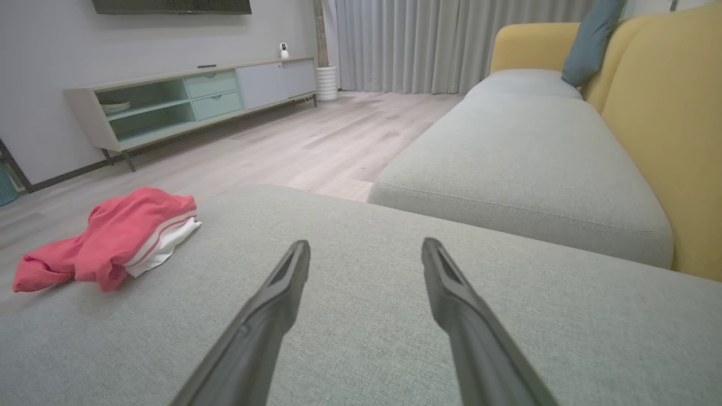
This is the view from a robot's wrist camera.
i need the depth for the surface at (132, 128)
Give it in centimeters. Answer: The range from the camera to the surface at (132, 128) is 186.2 centimeters.
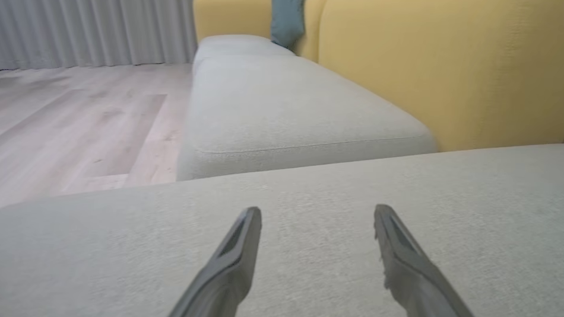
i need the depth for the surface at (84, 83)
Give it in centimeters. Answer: The range from the camera to the surface at (84, 83) is 261.8 centimeters.
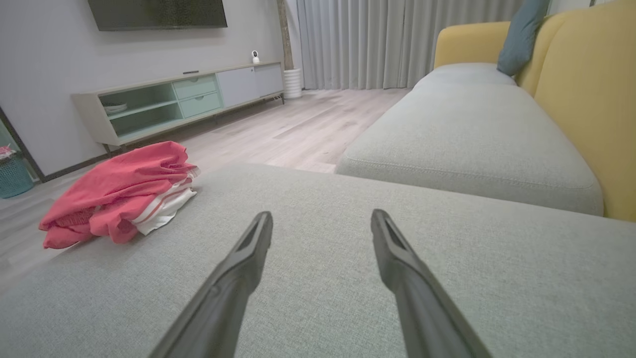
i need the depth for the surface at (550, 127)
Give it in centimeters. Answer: The range from the camera to the surface at (550, 127) is 66.1 centimeters.
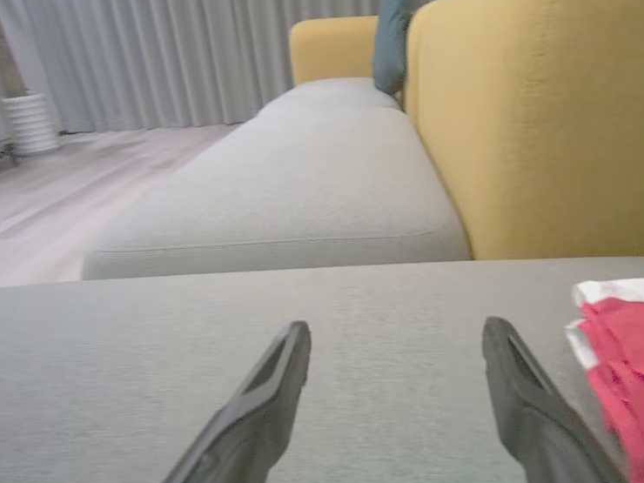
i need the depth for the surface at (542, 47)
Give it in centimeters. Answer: The range from the camera to the surface at (542, 47) is 43.8 centimeters.
